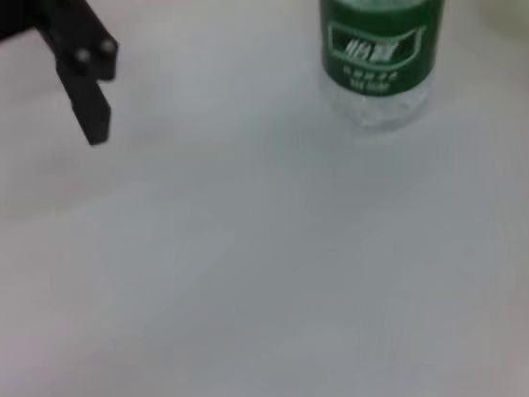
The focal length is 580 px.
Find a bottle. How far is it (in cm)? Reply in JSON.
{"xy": [378, 42], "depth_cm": 26.5}
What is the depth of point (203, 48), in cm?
36.2
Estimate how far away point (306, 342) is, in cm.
26.3
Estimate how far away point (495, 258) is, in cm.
27.8
